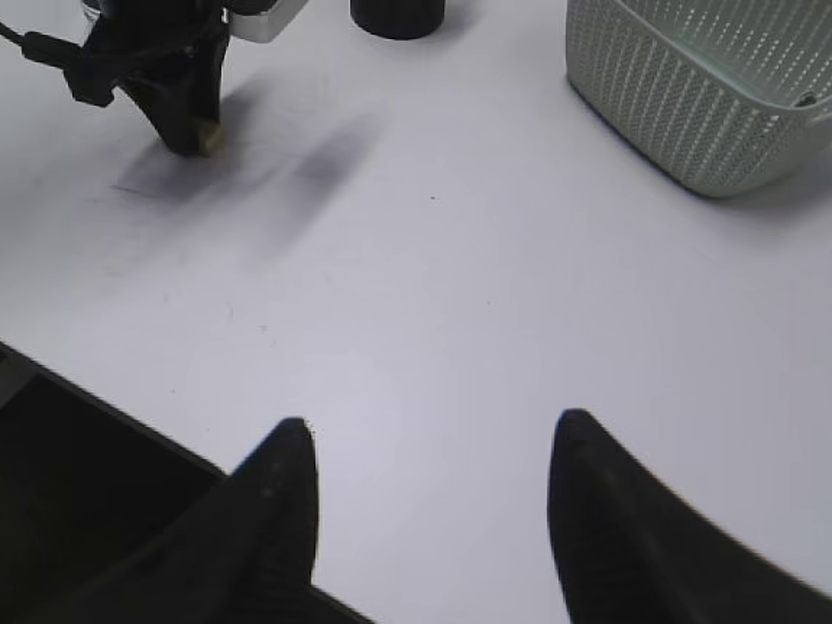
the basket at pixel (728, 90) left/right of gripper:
Right
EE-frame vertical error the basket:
Up: 0.9 inches
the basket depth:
16.6 inches
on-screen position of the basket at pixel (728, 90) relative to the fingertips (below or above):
Above
